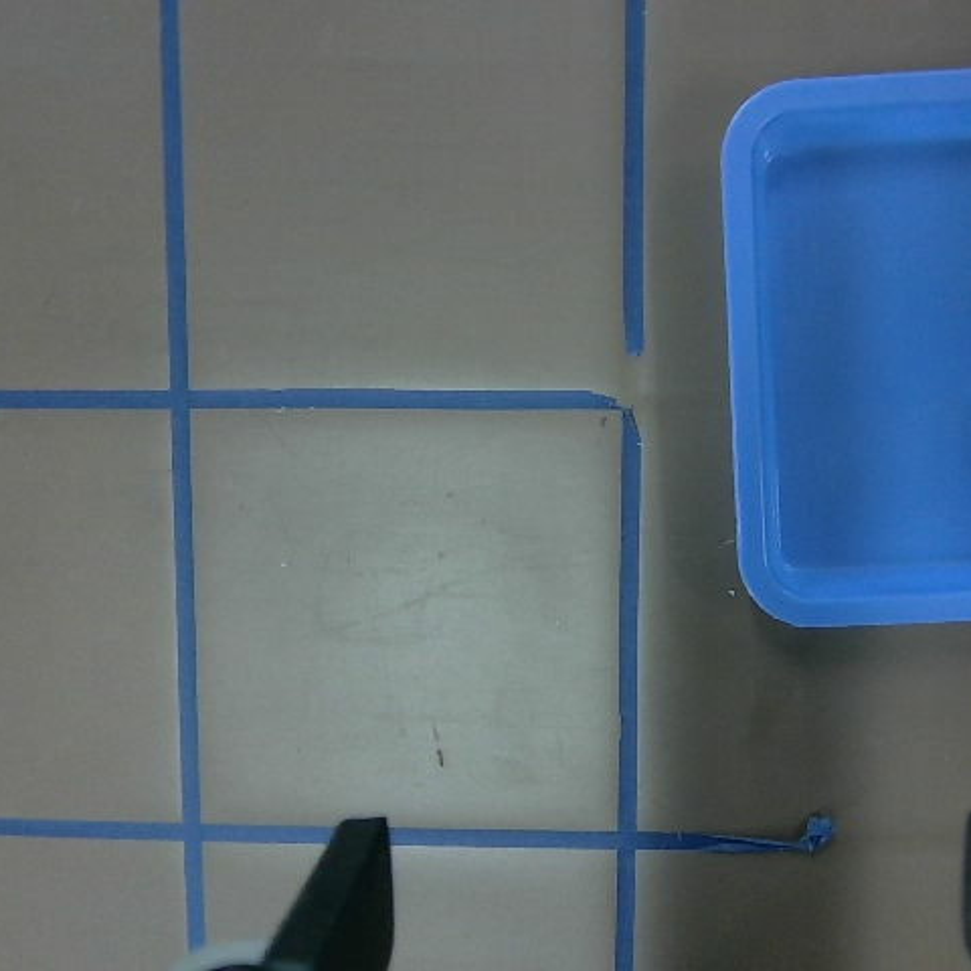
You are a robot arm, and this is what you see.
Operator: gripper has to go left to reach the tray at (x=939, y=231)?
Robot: Nope
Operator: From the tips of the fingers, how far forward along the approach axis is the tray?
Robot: 337 millimeters
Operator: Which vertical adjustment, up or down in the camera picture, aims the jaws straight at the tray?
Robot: Up
